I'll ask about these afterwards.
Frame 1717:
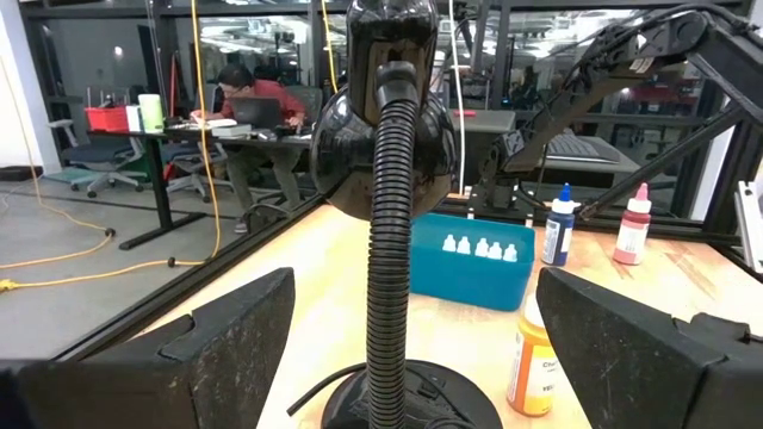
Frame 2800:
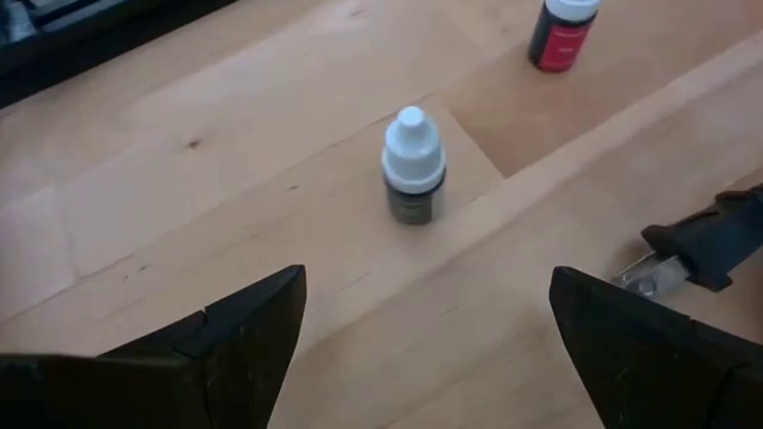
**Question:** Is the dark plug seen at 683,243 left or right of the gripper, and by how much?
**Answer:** 67 mm to the right

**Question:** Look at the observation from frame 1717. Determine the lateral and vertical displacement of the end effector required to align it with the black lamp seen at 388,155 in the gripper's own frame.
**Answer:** 9 mm to the left and 18 mm up

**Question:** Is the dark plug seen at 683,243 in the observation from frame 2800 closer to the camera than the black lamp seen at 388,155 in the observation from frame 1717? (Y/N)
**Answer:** Y

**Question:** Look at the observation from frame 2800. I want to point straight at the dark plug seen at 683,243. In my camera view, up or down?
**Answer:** Up

